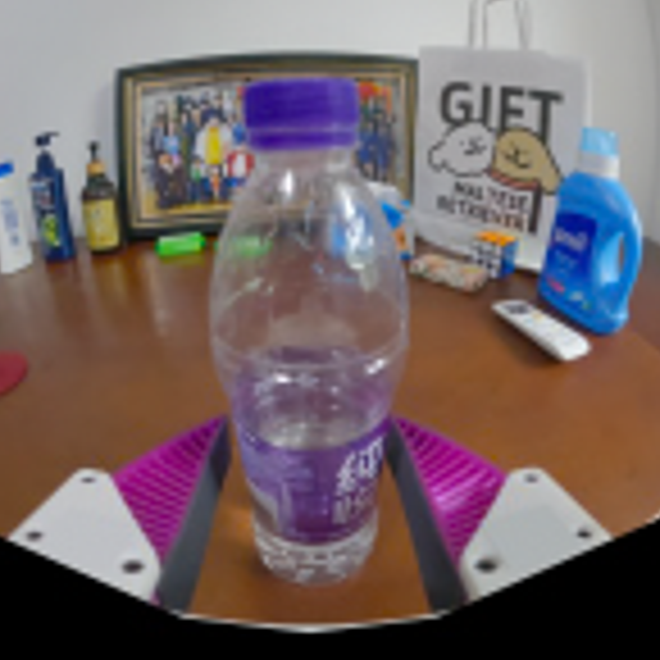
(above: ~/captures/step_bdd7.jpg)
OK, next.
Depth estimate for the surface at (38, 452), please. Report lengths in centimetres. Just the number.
24.3
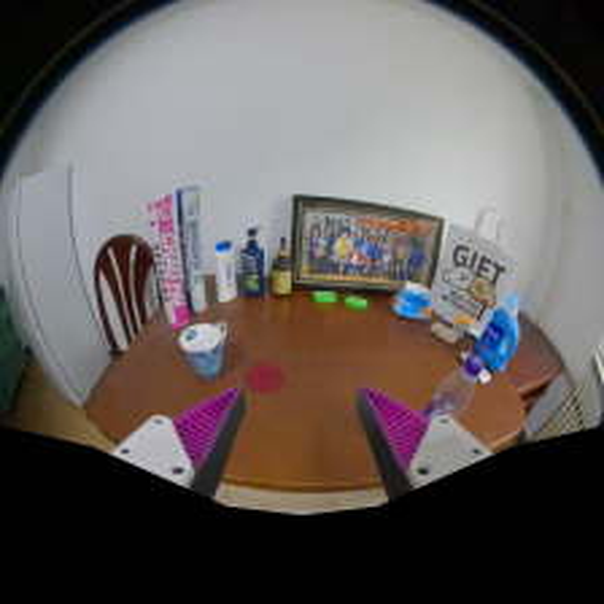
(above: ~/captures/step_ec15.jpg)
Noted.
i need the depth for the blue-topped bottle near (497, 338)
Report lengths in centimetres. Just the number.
52.6
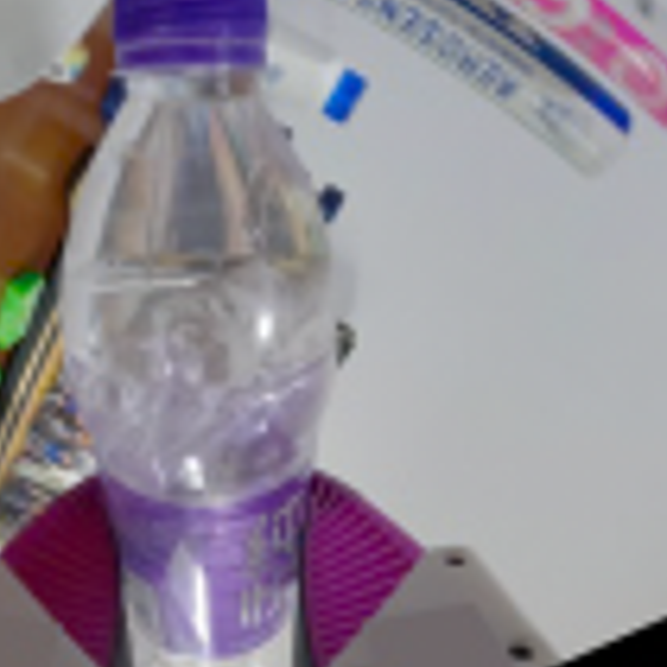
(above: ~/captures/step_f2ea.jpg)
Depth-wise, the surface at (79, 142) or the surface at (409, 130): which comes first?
surface at (79, 142)
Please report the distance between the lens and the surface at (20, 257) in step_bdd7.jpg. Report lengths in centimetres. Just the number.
55.7
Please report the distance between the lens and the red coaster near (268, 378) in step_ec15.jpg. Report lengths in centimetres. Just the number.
51.0
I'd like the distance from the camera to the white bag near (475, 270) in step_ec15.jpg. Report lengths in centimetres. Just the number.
64.0
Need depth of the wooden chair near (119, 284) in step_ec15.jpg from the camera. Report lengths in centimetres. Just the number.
78.8
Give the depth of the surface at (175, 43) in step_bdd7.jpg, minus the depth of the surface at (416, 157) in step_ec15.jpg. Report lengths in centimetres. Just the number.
-13.9
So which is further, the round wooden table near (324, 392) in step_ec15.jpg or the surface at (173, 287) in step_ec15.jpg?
surface at (173, 287) in step_ec15.jpg
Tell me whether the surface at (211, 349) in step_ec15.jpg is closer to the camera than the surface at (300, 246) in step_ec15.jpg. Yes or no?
yes
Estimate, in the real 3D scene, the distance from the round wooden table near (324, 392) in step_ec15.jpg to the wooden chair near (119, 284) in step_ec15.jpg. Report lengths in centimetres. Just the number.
93.6
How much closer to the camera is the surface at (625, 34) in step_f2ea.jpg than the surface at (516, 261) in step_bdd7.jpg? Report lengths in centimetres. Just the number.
31.7
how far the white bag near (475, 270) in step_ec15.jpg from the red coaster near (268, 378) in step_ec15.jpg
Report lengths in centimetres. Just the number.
73.6
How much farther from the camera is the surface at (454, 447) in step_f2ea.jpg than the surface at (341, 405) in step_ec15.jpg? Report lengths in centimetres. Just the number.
30.7
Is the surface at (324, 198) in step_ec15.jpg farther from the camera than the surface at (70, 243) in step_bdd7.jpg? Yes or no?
yes
